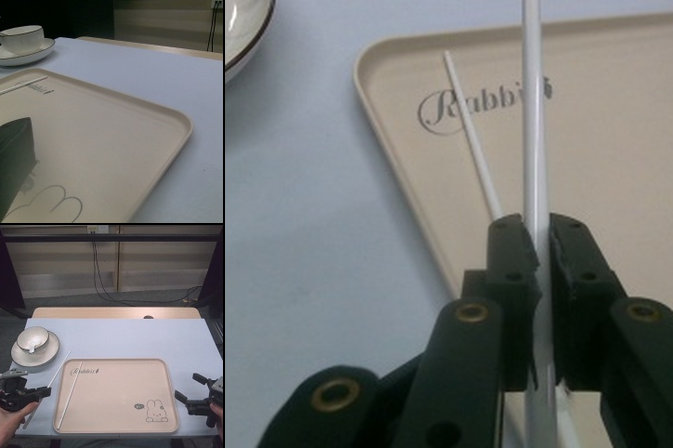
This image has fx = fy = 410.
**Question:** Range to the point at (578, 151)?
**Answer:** 0.250 m

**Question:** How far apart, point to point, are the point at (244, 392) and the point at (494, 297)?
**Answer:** 0.131 m

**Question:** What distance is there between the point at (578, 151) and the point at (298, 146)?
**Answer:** 0.162 m

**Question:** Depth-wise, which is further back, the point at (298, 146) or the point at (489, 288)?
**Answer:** The point at (298, 146)

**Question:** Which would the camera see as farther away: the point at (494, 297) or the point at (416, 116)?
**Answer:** The point at (416, 116)

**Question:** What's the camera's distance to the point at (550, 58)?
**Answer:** 0.282 m

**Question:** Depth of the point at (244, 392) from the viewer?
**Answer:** 0.163 m

